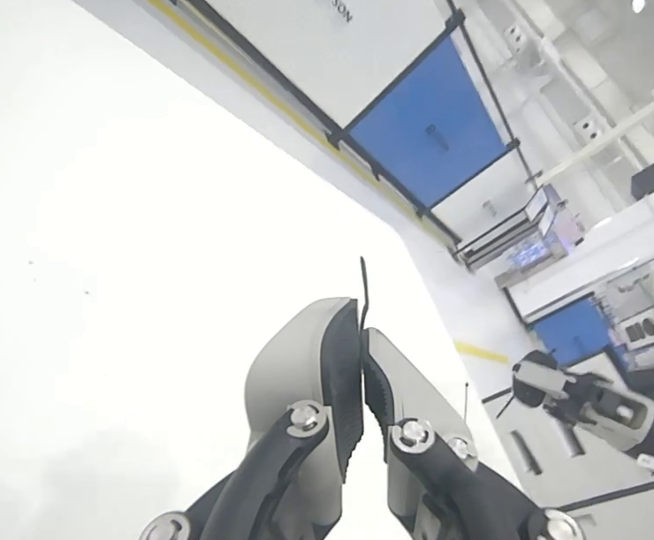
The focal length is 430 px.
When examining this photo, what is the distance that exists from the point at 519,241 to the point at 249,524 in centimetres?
409.7

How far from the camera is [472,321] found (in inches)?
115.83

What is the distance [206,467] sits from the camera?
222 millimetres

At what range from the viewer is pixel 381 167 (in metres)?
2.958

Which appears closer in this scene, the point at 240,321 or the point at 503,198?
the point at 240,321

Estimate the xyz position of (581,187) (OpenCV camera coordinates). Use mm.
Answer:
(2914, -936, 4504)

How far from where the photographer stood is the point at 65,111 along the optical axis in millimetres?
309

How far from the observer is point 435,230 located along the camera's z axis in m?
3.611

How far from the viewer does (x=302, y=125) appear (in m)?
2.428

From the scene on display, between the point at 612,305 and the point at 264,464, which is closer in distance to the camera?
the point at 264,464

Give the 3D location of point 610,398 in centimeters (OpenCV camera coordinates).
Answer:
(24.8, 11.1, 31.6)

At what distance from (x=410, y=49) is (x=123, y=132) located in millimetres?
2318

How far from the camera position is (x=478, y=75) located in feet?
8.254

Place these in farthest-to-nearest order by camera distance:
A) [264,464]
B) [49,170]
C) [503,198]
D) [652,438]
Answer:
[503,198]
[652,438]
[49,170]
[264,464]

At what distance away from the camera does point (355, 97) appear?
2.479 meters

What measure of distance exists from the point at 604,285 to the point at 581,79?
2685mm

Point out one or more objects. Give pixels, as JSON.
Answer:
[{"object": "thin black zip tie", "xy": [364, 282]}]

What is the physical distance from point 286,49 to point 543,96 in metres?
4.015
